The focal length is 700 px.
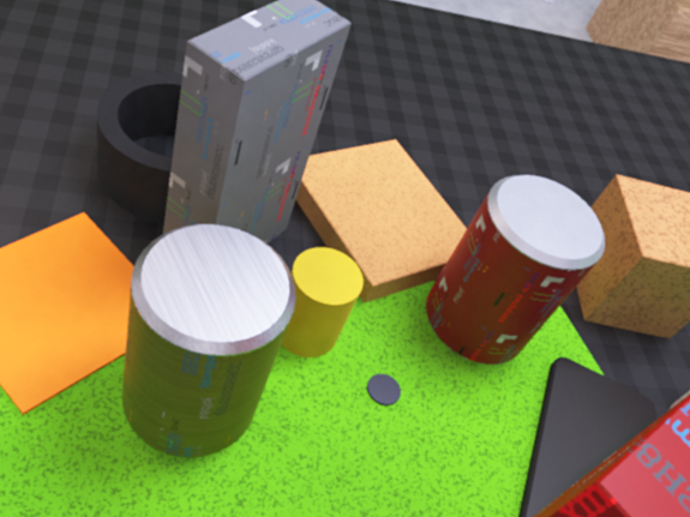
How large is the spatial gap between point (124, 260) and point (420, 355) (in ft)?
0.653

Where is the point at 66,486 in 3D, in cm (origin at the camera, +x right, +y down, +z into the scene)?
(-13.8, 11.3, 34.6)

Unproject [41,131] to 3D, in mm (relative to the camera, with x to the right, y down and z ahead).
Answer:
(-215, -90, 495)

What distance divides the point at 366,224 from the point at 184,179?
152 millimetres

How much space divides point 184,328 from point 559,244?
0.714 ft

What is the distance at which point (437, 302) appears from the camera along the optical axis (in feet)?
1.517

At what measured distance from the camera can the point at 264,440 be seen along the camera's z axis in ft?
1.282

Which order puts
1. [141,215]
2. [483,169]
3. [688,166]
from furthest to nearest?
1. [688,166]
2. [483,169]
3. [141,215]

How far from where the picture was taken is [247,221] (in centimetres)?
42.7

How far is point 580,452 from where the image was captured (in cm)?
43.4

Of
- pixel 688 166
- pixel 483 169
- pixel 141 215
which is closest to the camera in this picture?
pixel 141 215

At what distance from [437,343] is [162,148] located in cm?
24.5

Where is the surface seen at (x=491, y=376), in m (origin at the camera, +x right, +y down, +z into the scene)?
(0.096, 0.078, 0.464)

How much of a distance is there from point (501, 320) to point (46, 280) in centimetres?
27.4

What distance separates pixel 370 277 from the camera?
18.21 inches

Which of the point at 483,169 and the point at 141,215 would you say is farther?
the point at 483,169

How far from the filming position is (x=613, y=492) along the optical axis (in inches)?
7.17

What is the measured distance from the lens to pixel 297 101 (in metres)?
0.380

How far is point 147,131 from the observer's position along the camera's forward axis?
51.5 centimetres

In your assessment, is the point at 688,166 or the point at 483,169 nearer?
the point at 483,169

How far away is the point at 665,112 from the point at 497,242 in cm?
47.1

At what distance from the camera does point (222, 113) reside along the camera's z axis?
1.111 ft
